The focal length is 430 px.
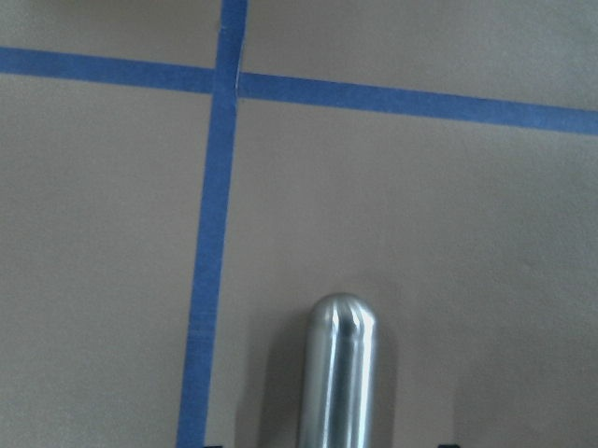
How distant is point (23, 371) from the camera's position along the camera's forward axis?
0.506 ft

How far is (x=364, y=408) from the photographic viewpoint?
147mm

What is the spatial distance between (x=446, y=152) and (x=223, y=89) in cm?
8.8

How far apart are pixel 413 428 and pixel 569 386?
0.06 metres

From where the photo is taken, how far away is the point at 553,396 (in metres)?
0.16

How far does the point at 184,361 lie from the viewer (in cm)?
15.7

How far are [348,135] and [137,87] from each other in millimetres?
81

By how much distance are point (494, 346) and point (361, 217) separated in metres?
0.07

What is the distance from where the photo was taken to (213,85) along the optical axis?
0.16 m

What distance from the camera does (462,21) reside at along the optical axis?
171 millimetres

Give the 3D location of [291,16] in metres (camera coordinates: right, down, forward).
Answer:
(-0.003, -0.081, 0.168)

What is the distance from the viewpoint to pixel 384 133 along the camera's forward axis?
167 mm

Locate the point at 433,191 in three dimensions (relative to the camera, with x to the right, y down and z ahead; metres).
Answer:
(0.051, -0.013, 0.166)

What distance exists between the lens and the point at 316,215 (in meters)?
0.16

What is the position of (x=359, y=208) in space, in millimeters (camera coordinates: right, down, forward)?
(23, -7, 164)

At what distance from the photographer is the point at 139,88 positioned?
163 millimetres

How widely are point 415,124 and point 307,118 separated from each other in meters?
0.04

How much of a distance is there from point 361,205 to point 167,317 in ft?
0.27
